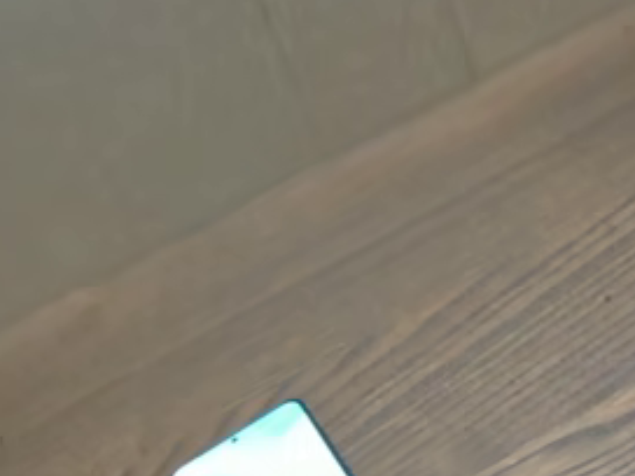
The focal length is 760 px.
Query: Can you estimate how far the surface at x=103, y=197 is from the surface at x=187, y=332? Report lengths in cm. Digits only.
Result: 16.5
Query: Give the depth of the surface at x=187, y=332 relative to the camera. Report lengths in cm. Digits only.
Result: 48.7
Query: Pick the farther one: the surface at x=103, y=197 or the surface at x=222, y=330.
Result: surface at x=103, y=197
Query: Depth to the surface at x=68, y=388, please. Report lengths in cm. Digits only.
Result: 48.8
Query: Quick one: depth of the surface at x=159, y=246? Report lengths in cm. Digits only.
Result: 62.0
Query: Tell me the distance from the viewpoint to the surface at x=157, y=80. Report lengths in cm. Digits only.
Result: 57.8
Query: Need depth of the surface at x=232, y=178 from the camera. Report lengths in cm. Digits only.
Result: 62.0
